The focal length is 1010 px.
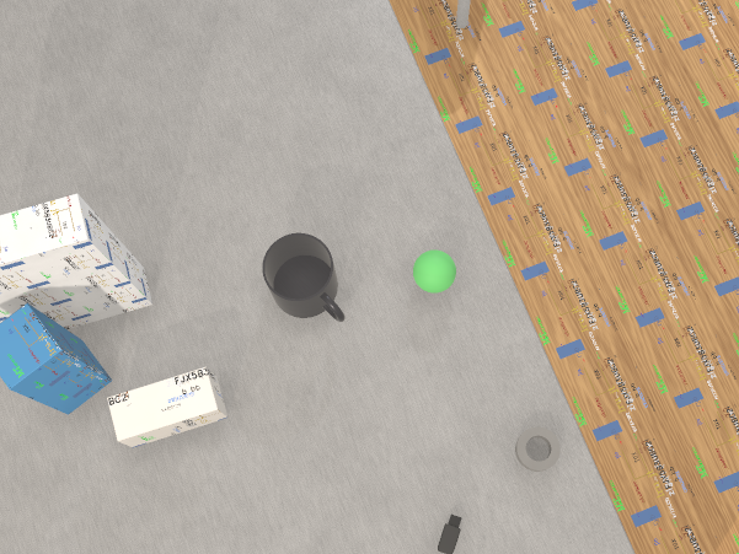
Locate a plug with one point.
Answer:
(450, 536)

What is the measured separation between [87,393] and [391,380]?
1.287 feet

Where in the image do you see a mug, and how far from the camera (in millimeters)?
(301, 277), 1353 millimeters

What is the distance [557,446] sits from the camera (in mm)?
1266

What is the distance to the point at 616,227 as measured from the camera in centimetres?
224.9

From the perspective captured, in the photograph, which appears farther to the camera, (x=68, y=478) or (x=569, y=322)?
(x=569, y=322)

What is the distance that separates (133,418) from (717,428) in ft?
4.465

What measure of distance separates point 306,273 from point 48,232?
0.380m

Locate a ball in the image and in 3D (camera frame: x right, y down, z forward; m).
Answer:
(434, 272), at (0.084, -0.006, 1.295)

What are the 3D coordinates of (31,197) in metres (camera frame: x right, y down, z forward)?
(-0.469, -0.111, 1.401)

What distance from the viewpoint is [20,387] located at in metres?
1.136

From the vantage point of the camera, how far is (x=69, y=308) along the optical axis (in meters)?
1.271

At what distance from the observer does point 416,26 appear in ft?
7.876

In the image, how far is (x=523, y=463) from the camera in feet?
4.148

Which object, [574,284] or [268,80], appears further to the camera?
[574,284]

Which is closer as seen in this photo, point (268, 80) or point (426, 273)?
point (426, 273)

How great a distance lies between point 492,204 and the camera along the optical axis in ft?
7.460

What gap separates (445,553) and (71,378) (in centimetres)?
50.3

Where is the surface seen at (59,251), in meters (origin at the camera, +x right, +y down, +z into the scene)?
(-0.333, -0.028, 1.085)

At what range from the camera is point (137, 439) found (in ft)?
4.120
